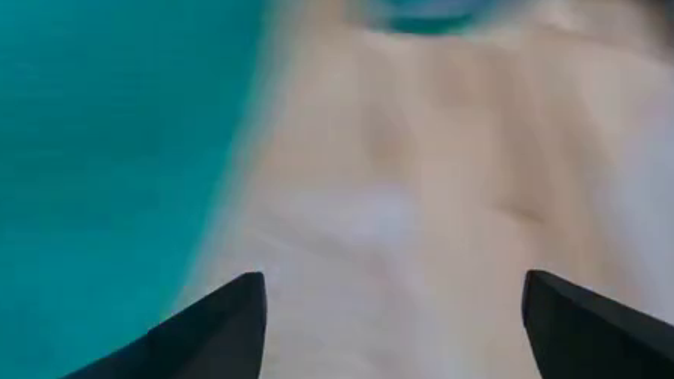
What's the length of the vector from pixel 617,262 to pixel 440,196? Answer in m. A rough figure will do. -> 0.13 m
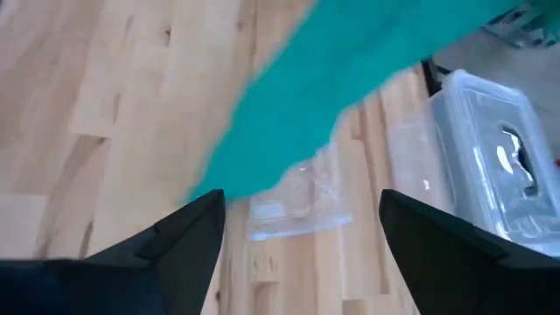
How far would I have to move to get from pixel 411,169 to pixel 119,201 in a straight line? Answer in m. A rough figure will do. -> 0.47 m
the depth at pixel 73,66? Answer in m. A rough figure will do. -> 0.34 m
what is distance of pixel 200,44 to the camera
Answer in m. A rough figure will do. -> 0.43 m
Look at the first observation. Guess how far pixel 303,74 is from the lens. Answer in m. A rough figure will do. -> 0.40 m
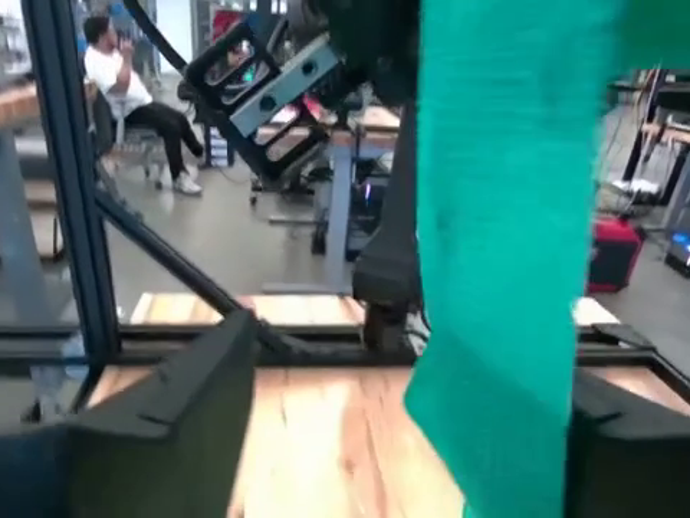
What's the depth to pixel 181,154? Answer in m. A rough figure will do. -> 3.50 m
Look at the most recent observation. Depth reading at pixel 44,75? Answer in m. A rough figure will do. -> 0.42 m
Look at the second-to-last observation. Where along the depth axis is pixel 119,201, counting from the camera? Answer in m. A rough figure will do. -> 0.31 m
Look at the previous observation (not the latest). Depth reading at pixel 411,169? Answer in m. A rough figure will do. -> 0.52 m
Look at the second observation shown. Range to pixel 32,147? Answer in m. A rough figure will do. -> 0.30 m
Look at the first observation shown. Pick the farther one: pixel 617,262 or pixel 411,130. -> pixel 411,130
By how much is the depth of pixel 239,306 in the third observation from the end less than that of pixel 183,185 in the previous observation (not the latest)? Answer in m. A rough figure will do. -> 0.26 m
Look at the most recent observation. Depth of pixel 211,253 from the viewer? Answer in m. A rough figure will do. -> 2.66 m
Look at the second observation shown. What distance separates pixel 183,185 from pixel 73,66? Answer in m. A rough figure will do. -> 0.19 m
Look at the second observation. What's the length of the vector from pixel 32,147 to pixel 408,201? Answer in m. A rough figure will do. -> 0.37 m
